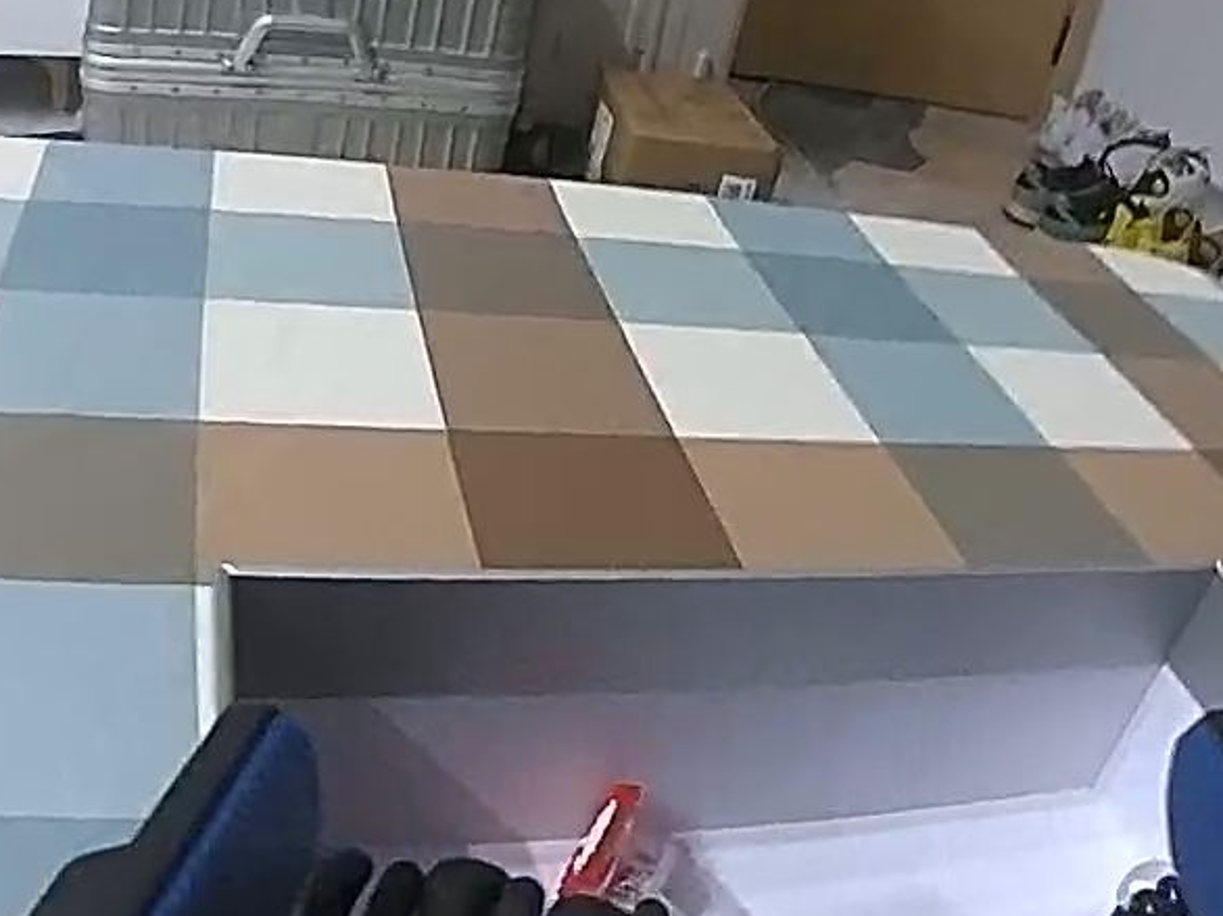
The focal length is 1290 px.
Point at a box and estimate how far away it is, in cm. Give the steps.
Pixel: (662, 132)
Opposite edges: (594, 123), (778, 146)
Size in pixels = √((778 - 594)² + (146 - 123)²) = 185 px
Actual size ≈ 21.1 cm
Distance from the camera = focal length · actual size / size in pixels = 1290 · 21.1 / 185 = 147.1 cm
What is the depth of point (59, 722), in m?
0.21
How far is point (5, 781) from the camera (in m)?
0.20
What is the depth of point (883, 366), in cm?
42.9
